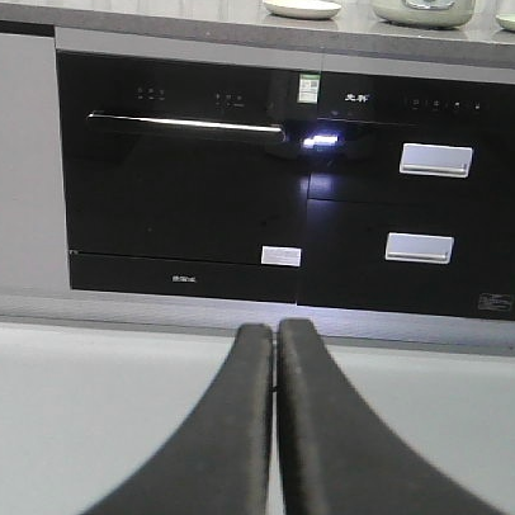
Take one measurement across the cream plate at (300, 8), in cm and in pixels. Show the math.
Physical span ≈ 17.8 cm
Opposite edges: (263, 5), (338, 12)
Apparent span = √((338 - 263)² + (12 - 5)²) = 75 px
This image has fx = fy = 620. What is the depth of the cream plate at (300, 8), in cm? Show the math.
Distance = focal length · physical span / apparent span = 620 · 17.8 / 75 = 147.1 cm
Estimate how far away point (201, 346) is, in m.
1.63
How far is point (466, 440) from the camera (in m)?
1.40
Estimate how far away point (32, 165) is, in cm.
149.4
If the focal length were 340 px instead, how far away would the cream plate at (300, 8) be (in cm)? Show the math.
Distance = focal length · physical span / apparent span = 340 · 17.8 / 75 = 80.7 cm
